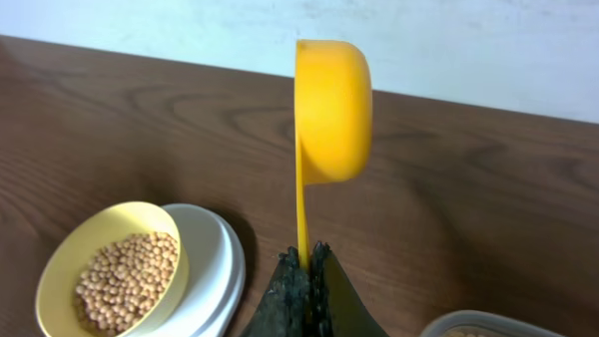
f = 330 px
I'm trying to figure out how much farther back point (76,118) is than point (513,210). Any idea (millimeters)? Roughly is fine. approx. 186 mm
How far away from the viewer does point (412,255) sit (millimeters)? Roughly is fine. approx. 319 mm
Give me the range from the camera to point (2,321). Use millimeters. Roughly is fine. approx. 332 mm
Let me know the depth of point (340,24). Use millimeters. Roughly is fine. approx. 409 mm
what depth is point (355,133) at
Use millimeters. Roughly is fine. approx. 119 mm
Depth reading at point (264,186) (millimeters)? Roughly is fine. approx. 391 mm
